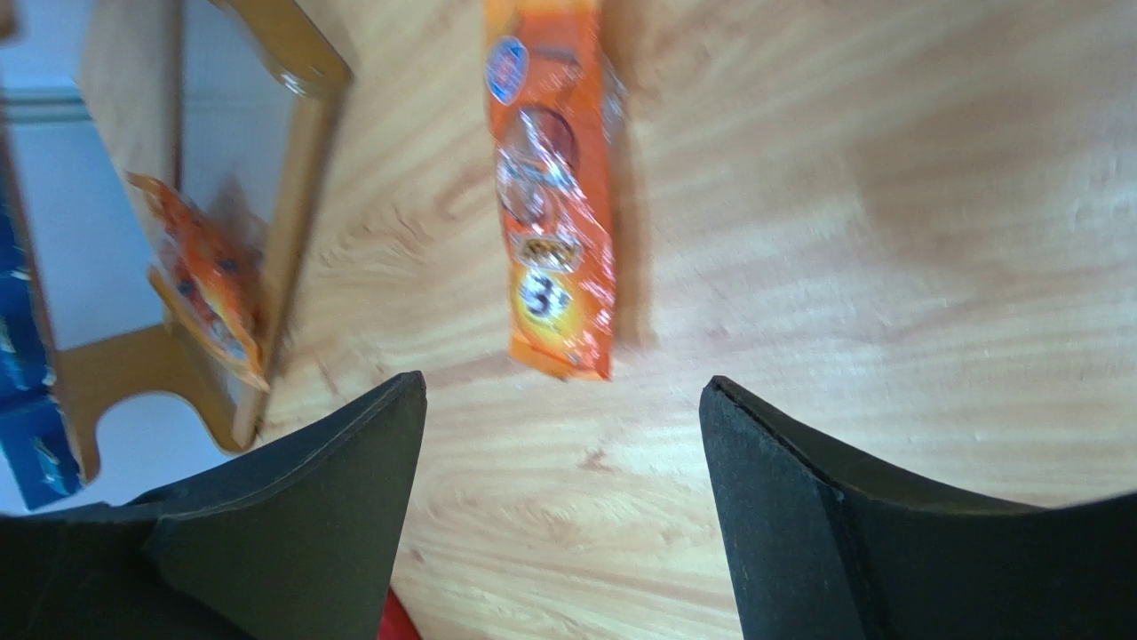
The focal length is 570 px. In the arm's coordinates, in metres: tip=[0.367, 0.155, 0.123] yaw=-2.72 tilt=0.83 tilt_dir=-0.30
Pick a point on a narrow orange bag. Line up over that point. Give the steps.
Narrow orange bag: pixel (546, 65)
Spot straight below the gripper: (734, 284)
Gap right in the picture ≈ -0.071 m
Gap up in the picture ≈ 0.081 m
Picture right, in the arm's axes = (cos(yaw), sin(yaw)) = (cos(-2.72), sin(-2.72)) = (-0.912, -0.409)
Picture up, in the arm's axes = (-sin(yaw), cos(yaw)) = (0.409, -0.912)
Move = gap right · picture right + gap up · picture up = -0.071 · (-0.912, -0.409) + 0.081 · (0.409, -0.912) = (0.098, -0.045) m
Goal = tip + move = (0.367, 0.155) + (0.098, -0.045) = (0.465, 0.110) m
Distance to move = √(0.098² + (-0.045)²) = 0.108 m
Already lined up (within 0.02 m)? 0.108 ≥ 0.02, so no
